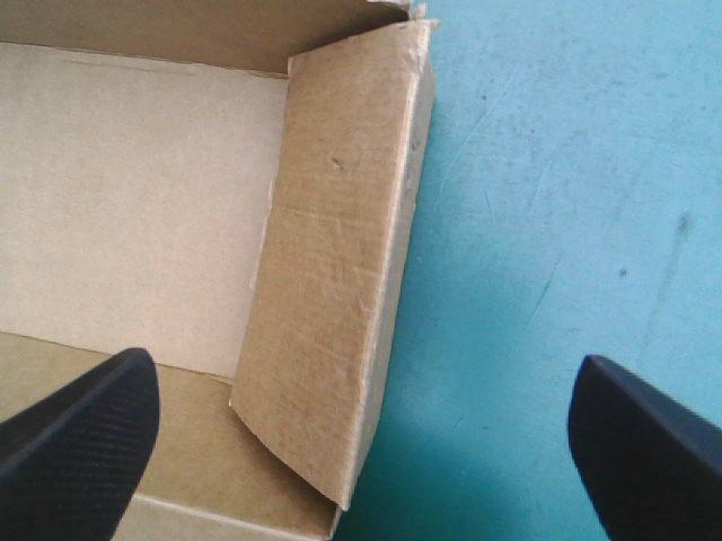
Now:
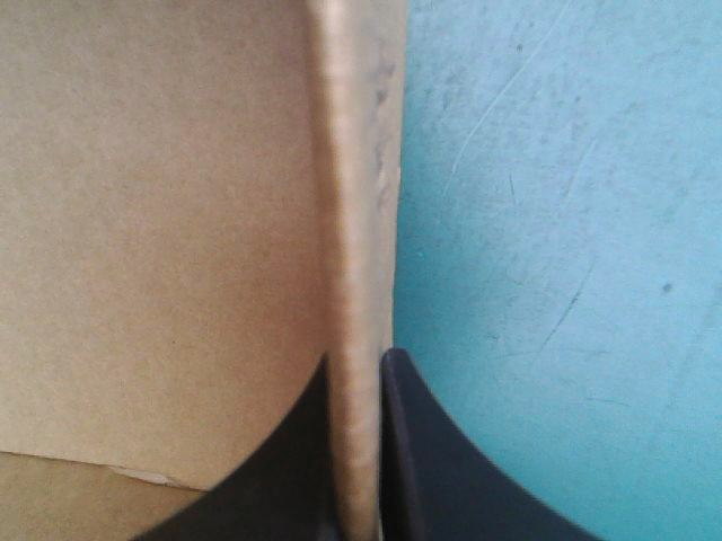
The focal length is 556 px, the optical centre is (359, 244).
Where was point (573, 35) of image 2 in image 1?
[524, 84]
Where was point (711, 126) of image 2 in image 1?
[640, 143]
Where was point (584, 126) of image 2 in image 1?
[540, 151]
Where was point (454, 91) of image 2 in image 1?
[437, 132]
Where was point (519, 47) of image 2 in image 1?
[484, 97]
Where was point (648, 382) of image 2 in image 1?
[616, 354]
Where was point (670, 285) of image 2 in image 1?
[625, 270]
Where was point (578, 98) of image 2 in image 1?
[532, 130]
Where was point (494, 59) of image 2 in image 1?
[466, 106]
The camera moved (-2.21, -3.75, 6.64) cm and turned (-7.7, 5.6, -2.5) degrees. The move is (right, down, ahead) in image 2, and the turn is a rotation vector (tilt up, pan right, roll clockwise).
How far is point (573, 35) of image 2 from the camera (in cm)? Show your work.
Same point in image 1: (524, 84)
Lens distortion: small
With the camera's turn undone = (524, 84) rotated by (7.7, -5.6, 2.5) degrees = (481, 11)
Parallax in x = 481 - 573 = -92 px
Pixels from centre = 481 - 359 = 122 px
Depth = (focal length · move right - pixels from centre · move ahead) / parallax = (556 · (-2.21) - 122 · 6.64) / (-92) = (-1228.76 - 810.08) / (-92) = -2038.84 / (-92) = 22.2 cm
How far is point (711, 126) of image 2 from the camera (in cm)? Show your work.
Same point in image 1: (640, 143)
Lens distortion: small
With the camera's turn undone = (640, 143) rotated by (7.7, -5.6, 2.5) degrees = (588, 81)
Parallax in x = 588 - 711 = -123 px
Pixels from centre = 588 - 359 = 229 px
Depth = (focal length · move right - pixels from centre · move ahead) / parallax = (556 · (-2.21) - 229 · 6.64) / (-123) = (-1228.76 - 1520.56) / (-123) = -2749.32 / (-123) = 22.4 cm
